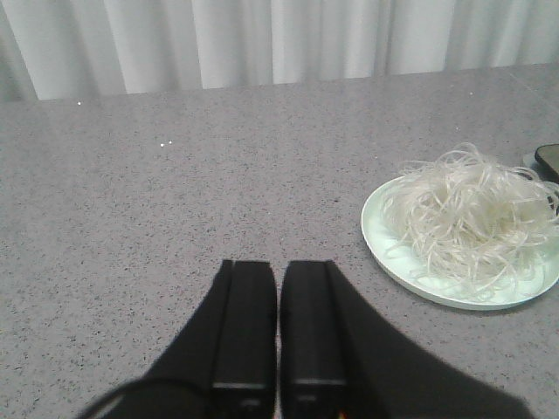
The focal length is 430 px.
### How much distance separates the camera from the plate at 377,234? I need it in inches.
16.5

